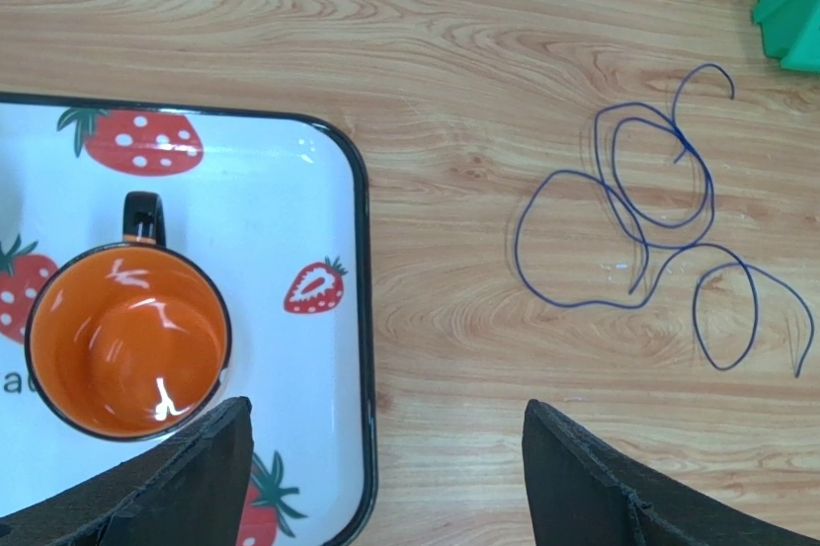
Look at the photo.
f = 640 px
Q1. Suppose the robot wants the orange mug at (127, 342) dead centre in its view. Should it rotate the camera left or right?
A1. left

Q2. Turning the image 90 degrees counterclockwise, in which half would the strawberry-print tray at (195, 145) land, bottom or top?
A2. bottom

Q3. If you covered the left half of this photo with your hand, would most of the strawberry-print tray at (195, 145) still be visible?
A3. no

